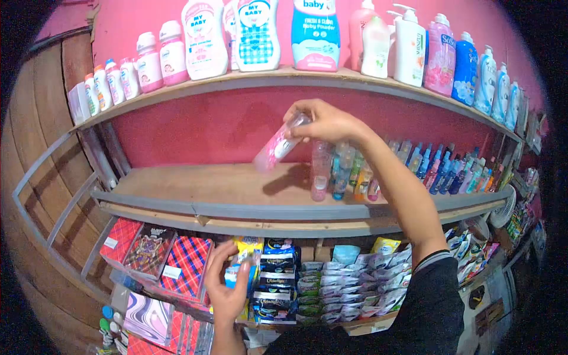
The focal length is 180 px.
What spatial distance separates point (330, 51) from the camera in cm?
25.9

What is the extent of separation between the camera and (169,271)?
0.535 m

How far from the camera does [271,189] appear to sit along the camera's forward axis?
0.582 m

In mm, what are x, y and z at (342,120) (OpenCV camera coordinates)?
(101, -88, 256)

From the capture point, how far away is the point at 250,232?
0.474m

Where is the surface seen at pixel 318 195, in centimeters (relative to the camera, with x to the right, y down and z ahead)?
(11.8, 5.2, 50.2)

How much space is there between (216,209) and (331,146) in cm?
36.9

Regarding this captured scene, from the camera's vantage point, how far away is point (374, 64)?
26.7cm

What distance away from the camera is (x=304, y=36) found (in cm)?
24.9

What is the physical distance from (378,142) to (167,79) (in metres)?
0.443

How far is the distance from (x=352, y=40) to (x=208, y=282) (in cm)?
57.8

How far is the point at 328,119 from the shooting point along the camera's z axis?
26.5cm

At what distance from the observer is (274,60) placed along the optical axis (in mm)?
299

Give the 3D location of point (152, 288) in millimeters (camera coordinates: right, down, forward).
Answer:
(-540, 486, 537)

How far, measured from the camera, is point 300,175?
63.0 centimetres

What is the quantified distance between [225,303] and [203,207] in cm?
27.9

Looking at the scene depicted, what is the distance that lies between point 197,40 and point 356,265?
896 mm

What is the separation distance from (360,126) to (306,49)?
0.553ft
